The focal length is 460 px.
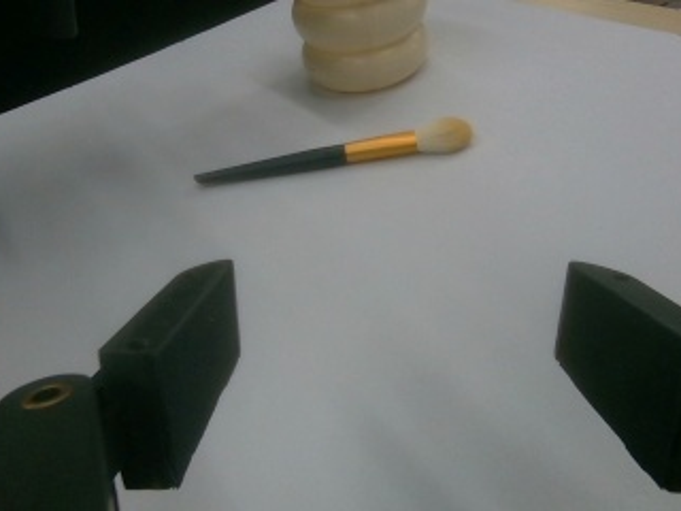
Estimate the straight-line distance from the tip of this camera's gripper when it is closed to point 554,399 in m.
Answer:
0.108

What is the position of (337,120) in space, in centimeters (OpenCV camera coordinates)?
(-0.2, -10.0, 34.1)

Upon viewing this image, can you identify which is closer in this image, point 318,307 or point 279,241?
point 318,307

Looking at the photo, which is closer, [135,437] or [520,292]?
[135,437]

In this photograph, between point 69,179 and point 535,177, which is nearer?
point 535,177

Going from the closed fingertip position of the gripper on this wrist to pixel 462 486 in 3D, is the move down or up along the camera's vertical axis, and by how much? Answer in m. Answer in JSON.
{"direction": "down", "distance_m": 0.075}

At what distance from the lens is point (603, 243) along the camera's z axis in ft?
0.733

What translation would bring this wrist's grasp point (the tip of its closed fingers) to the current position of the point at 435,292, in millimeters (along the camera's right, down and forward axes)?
(33, 11, 109)

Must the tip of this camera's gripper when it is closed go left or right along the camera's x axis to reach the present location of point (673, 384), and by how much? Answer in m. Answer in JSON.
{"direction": "right", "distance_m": 0.039}

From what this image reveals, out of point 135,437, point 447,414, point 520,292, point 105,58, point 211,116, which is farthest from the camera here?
point 105,58

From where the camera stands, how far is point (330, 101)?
0.362 metres

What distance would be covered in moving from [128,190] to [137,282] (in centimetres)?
9.2

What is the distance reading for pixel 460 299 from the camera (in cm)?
21.6

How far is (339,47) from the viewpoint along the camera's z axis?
13.29 inches

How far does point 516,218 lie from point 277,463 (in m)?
0.169

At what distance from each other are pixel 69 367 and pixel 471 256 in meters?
0.205

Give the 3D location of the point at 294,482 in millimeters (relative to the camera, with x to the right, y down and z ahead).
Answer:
(-17, 85, 173)

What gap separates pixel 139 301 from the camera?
250 millimetres

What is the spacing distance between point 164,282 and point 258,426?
106 mm

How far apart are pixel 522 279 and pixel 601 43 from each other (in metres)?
0.256

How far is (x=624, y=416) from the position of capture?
0.081 meters

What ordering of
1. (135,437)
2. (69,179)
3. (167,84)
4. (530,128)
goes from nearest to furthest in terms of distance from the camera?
(135,437), (530,128), (69,179), (167,84)

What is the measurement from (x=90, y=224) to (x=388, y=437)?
23.7cm

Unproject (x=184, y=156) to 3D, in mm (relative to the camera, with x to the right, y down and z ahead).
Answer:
(-114, -72, 341)

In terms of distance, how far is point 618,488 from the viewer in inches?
5.99

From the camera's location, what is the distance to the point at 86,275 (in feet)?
0.886

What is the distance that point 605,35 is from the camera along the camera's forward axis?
1.200 ft
